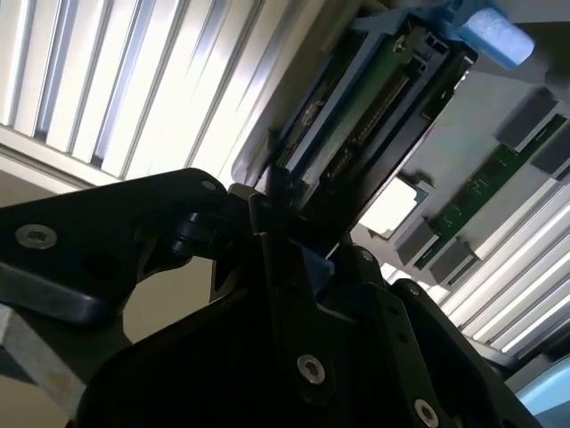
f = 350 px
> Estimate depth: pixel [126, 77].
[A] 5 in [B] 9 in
B
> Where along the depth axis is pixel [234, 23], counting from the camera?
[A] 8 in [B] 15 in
A
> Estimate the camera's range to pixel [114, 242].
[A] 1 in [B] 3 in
B
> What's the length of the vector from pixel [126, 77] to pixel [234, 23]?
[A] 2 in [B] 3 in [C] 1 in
B
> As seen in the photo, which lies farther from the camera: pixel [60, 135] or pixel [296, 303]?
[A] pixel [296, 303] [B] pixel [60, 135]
B
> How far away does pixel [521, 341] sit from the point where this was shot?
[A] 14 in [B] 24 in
A
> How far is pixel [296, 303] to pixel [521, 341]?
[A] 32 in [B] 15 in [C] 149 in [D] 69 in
B
